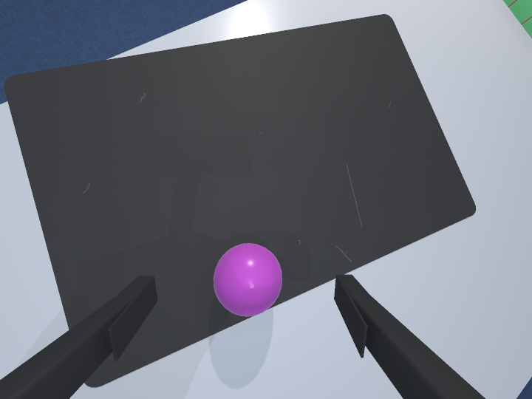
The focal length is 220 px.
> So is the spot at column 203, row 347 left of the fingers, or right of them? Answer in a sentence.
From the hand's current position, the spot at column 203, row 347 is to the left.
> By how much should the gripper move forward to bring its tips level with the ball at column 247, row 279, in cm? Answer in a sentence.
The approach-axis offset between the TCP and the ball at column 247, row 279 is 2.7 cm.
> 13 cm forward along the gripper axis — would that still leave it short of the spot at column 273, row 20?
Yes
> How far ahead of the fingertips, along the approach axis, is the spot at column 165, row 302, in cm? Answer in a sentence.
Depth-wise, along the approach, the spot at column 165, row 302 lies in front of the fingers by 5.7 cm.
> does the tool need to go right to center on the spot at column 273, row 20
Yes
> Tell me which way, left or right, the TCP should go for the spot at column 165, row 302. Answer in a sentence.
Measured against the claw, the spot at column 165, row 302 lies left.
